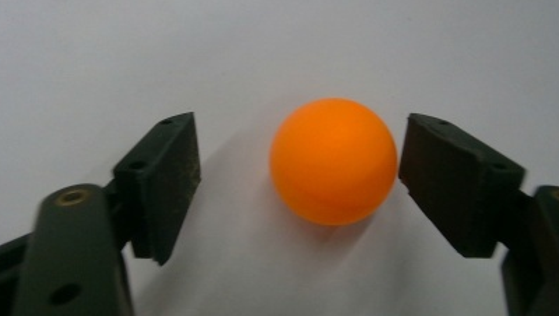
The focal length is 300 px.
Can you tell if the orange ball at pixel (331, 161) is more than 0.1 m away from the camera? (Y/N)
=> N.
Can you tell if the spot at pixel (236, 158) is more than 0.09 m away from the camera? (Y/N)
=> Y.
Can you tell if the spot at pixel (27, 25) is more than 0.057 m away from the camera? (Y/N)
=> Y.
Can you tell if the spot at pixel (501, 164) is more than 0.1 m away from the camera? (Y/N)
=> N.
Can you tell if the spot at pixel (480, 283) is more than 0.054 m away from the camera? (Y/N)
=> Y.
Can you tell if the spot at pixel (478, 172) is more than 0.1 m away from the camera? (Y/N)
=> N.
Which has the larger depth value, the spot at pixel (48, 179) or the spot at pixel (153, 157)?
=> spot at pixel (48, 179)
